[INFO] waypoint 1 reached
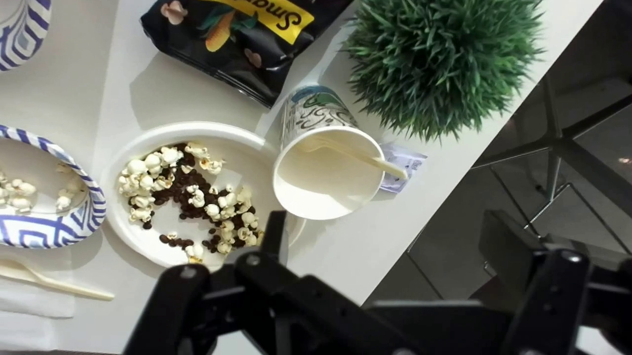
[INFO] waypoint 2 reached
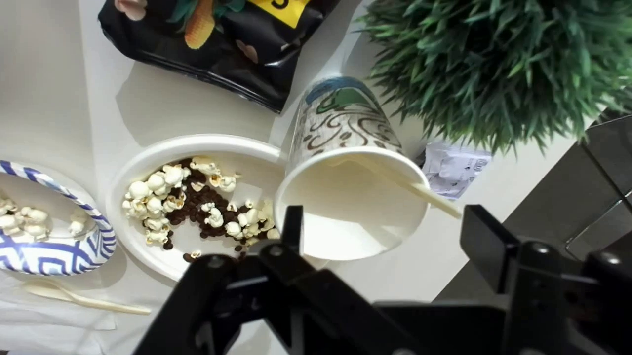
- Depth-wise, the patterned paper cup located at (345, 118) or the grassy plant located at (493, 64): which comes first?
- It's the grassy plant.
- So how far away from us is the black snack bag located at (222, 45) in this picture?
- Estimated at 22.9 centimeters.
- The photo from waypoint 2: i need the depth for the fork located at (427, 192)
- About 18.6 centimeters.
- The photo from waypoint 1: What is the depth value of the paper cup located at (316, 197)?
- I'd say 31.0 centimeters.
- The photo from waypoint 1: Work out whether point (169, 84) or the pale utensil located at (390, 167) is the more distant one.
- I'd go with point (169, 84).
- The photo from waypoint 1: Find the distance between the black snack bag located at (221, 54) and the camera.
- Estimated at 29.9 centimeters.
